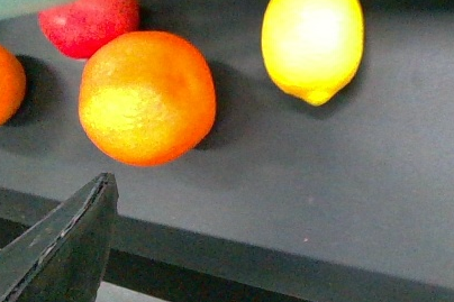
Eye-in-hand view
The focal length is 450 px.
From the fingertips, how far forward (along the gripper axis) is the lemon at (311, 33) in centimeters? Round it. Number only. 18
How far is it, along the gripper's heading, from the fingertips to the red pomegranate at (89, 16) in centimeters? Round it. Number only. 24
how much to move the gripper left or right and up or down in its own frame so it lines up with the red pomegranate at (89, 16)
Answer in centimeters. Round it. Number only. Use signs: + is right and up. [-13, -5]
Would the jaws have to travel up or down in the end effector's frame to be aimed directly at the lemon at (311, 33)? down
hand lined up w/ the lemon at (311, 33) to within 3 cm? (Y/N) N
